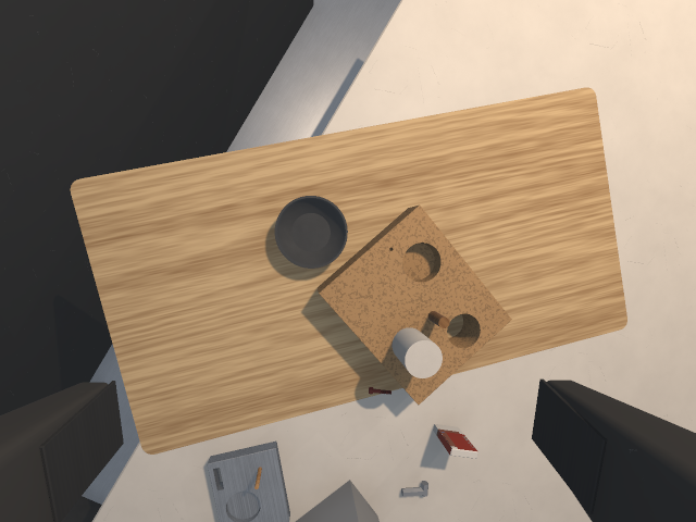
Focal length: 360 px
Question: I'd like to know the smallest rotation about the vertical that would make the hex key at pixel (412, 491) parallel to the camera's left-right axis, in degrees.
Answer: 1 deg.

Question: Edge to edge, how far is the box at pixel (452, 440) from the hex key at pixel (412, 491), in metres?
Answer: 0.07 m.

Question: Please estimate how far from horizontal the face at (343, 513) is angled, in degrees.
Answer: 90 deg.

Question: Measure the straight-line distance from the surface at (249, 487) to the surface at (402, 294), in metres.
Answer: 0.30 m.

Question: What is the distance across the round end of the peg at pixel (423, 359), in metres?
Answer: 0.04 m.

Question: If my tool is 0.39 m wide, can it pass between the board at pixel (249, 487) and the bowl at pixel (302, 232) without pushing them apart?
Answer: No.

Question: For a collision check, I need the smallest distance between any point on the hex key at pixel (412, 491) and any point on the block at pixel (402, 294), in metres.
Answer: 0.13 m.

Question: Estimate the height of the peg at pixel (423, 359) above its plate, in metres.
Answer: 0.05 m.

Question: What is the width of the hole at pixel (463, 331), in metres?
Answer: 0.04 m.

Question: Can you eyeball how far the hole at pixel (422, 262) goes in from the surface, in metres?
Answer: 0.02 m.

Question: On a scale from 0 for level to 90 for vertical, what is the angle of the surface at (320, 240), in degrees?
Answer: 1 deg.

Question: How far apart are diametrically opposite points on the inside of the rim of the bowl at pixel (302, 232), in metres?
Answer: 0.08 m.

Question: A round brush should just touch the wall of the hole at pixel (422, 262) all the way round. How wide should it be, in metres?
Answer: 0.05 m.

